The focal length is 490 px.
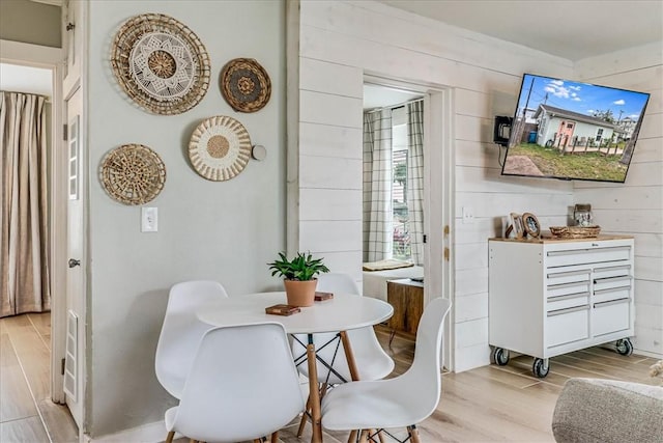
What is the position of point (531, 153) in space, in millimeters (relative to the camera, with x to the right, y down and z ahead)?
(1468, -501, 3619)

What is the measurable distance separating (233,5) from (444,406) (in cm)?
261

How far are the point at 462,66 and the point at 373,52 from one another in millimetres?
838

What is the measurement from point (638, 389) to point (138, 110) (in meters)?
2.35

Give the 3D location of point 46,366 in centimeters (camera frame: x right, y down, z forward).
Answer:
(-220, 112, 381)

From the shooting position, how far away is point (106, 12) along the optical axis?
238cm

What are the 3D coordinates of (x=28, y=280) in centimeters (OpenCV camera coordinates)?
(-365, 71, 596)

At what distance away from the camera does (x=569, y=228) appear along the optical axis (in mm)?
3707

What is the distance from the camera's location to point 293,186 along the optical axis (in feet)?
9.45

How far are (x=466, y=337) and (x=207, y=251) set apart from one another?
6.84 ft

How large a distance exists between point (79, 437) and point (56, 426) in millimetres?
290

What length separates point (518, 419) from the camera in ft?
9.00

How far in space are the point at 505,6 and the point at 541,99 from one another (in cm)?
70

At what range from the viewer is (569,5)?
323 cm

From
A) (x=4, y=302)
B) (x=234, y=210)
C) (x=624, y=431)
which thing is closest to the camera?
(x=624, y=431)

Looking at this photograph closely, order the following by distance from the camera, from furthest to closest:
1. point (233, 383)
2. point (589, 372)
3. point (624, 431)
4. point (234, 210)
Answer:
point (589, 372), point (234, 210), point (233, 383), point (624, 431)

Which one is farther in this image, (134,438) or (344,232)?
(344,232)

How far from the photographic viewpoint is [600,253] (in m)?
3.84

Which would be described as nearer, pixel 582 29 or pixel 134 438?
pixel 134 438

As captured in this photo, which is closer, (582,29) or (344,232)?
(344,232)

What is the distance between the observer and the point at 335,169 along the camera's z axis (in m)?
3.02

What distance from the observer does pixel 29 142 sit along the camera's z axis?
19.7 feet

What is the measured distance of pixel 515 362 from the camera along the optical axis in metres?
3.83
